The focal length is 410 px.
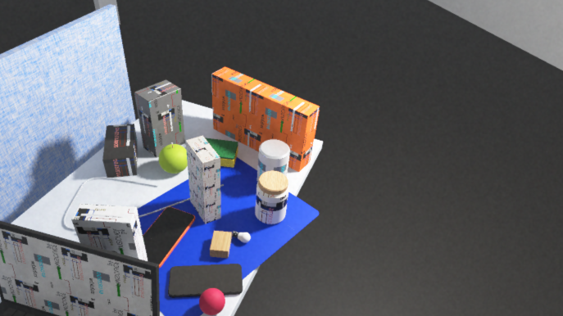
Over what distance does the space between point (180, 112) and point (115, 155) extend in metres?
0.197

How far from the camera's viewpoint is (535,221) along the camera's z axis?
1.996m

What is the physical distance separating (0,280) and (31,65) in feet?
1.781

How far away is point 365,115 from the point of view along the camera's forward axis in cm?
260.3

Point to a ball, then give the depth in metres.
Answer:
[211,301], 0.723 metres

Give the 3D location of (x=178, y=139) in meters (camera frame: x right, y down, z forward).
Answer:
(-0.280, -0.050, 1.112)

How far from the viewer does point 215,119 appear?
1.177m

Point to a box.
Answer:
[204,178]

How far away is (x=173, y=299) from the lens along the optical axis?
769 mm

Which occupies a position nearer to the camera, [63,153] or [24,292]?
[24,292]

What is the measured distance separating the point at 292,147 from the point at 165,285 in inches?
18.16

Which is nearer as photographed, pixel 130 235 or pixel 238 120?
pixel 130 235

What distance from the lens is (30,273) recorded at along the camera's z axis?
666 mm

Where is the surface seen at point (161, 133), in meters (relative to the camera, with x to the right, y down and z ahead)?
(-0.309, -0.064, 1.052)

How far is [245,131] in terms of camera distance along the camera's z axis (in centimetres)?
112.9

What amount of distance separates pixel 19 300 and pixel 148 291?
27.9cm

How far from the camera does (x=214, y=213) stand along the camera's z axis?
3.000 feet

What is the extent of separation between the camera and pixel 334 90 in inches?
110.64
